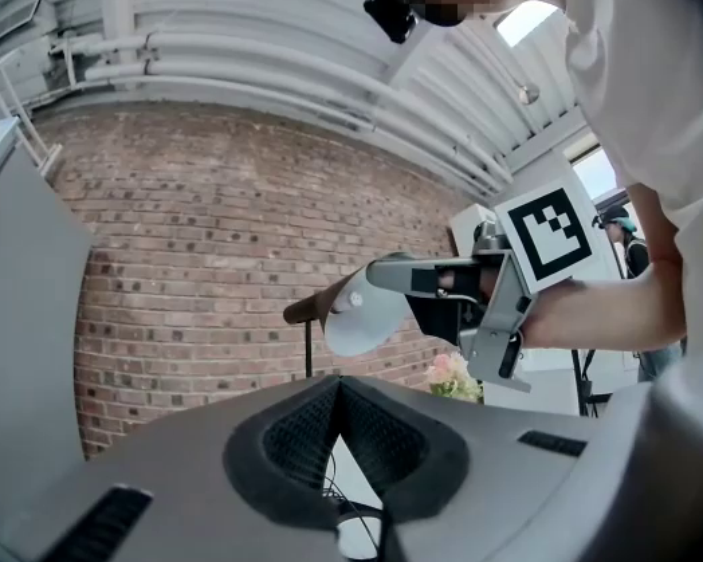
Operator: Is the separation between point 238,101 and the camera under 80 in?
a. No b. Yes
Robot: b. Yes
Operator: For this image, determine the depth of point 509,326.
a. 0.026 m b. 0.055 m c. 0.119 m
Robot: c. 0.119 m
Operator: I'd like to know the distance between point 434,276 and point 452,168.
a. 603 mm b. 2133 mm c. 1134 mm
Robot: b. 2133 mm
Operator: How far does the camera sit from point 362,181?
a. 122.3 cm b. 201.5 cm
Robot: a. 122.3 cm
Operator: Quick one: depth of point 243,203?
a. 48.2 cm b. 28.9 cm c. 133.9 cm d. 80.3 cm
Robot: d. 80.3 cm
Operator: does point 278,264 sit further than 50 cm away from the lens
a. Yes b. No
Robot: a. Yes
